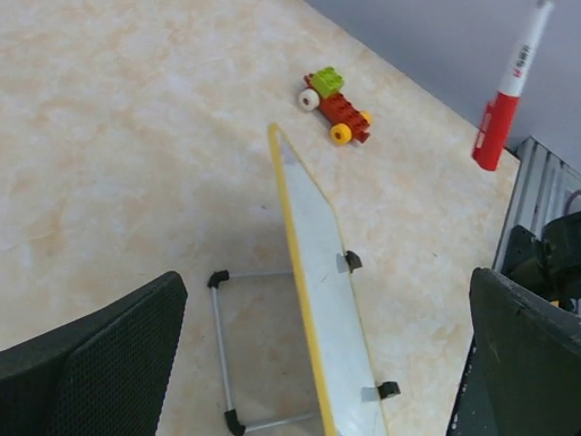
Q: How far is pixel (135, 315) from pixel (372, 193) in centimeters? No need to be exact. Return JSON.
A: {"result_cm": 55}
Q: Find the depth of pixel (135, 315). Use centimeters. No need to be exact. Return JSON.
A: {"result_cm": 11}
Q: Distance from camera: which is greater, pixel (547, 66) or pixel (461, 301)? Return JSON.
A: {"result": "pixel (547, 66)"}
